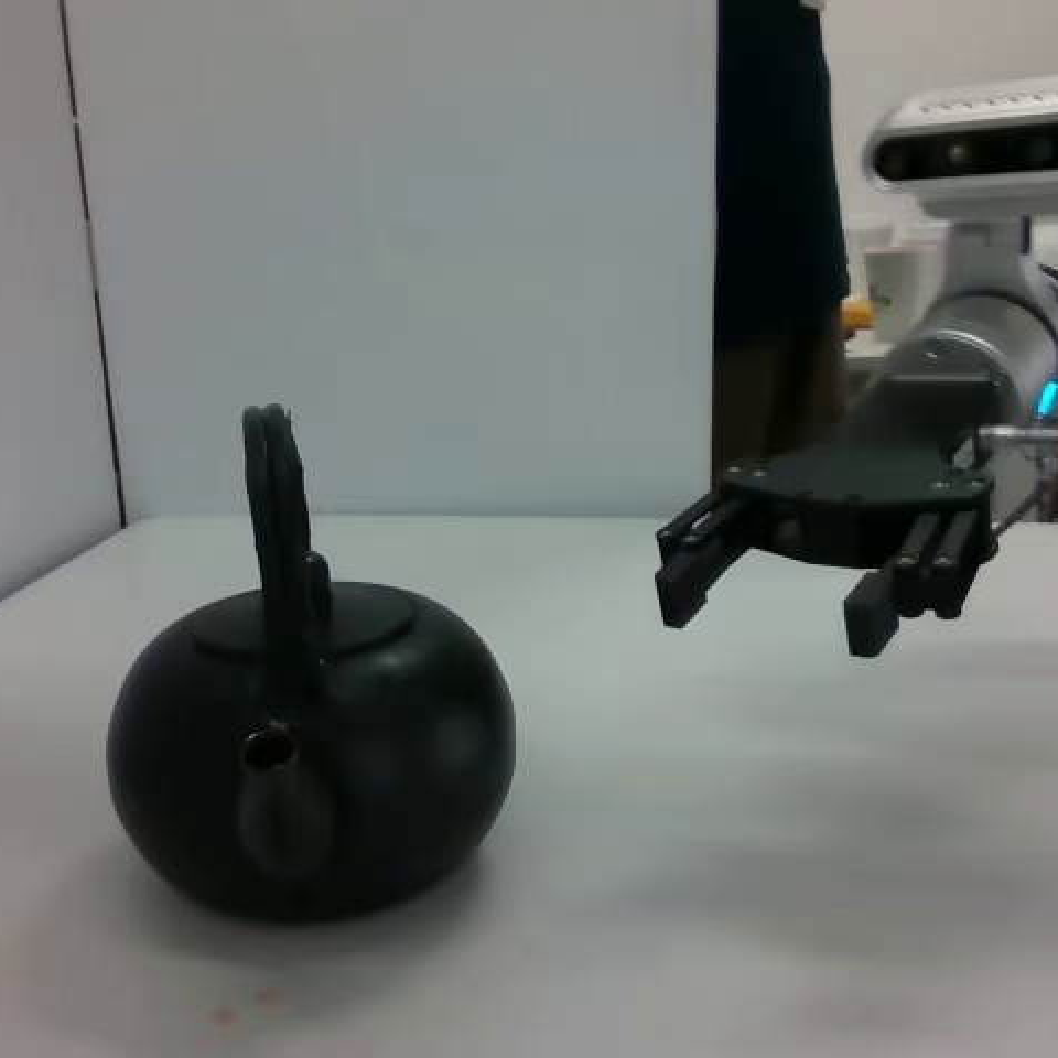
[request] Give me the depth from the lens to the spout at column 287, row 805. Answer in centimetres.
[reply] The camera is 35.9cm from the spout at column 287, row 805.
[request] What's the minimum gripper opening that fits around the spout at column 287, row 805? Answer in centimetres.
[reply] Somewhere near 2.4cm.
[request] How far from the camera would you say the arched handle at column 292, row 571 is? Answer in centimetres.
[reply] That's 40.0cm.
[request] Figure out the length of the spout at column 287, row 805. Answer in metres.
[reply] 0.041m, roughly.
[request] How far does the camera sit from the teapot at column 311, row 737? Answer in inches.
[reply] The camera is 14.5in from the teapot at column 311, row 737.
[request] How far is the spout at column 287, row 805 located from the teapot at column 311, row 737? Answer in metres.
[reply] I'd say 0.020m.
